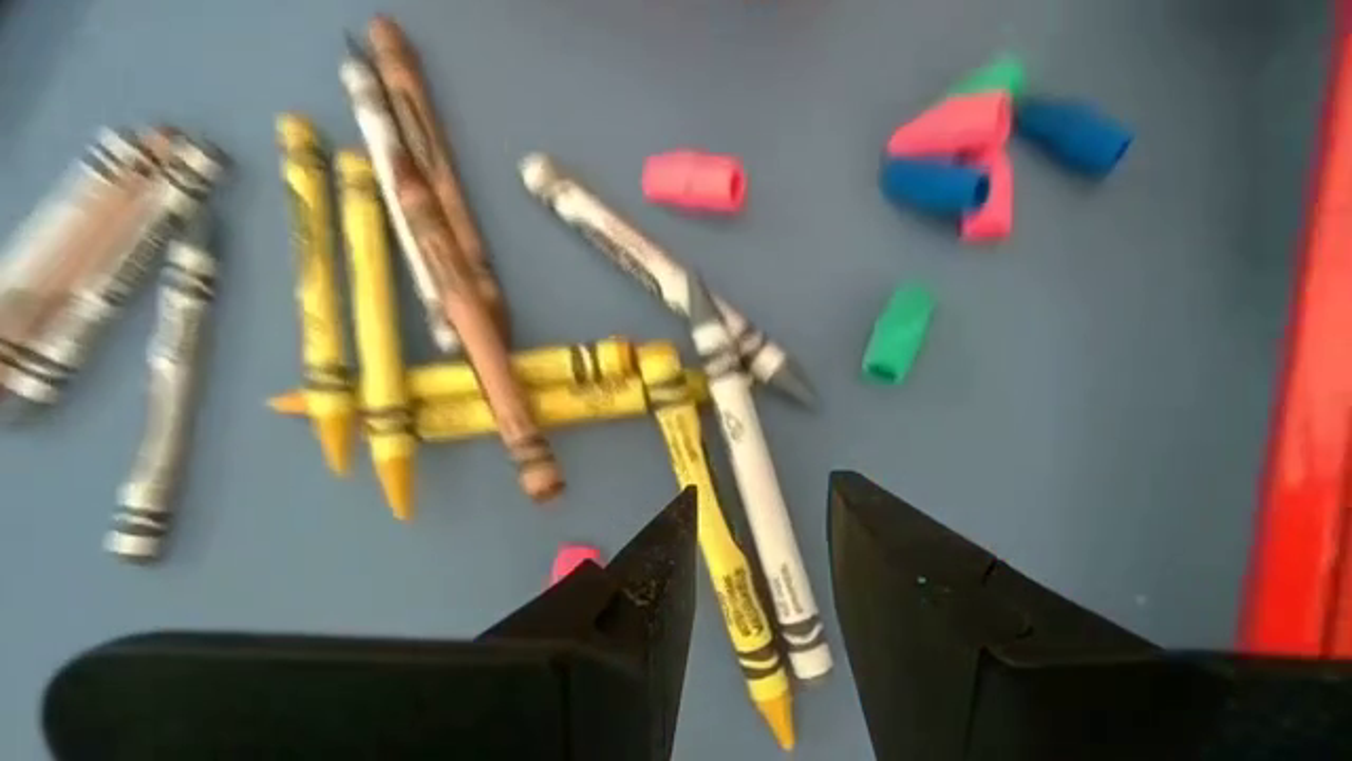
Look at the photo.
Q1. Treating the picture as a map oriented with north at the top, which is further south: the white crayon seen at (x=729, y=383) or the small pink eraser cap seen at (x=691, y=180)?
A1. The white crayon.

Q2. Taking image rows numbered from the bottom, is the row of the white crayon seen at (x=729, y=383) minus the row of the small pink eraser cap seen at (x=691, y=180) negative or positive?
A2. Negative.

